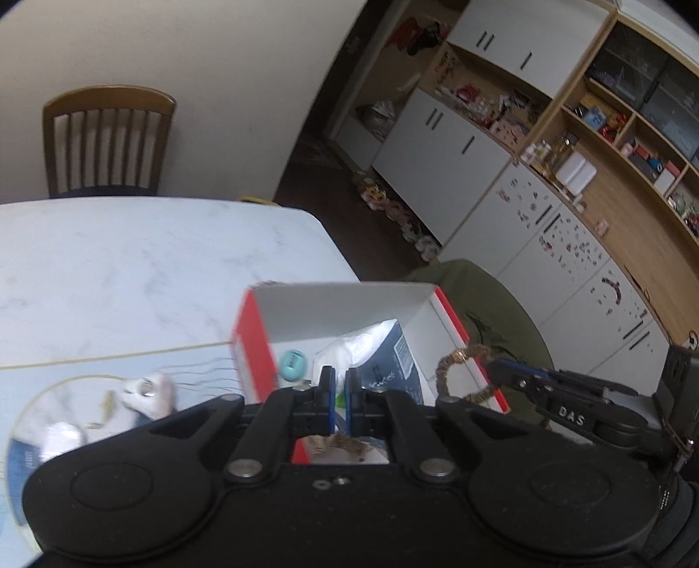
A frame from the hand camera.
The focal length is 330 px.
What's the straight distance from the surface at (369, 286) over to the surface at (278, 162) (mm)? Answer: 1109 millimeters
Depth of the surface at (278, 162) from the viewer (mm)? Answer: 1295 millimeters
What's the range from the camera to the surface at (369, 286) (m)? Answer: 0.394 meters
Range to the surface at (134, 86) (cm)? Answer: 66.0 centimeters
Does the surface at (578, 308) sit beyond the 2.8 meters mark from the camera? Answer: no
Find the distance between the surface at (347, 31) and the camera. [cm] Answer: 90.0 centimeters
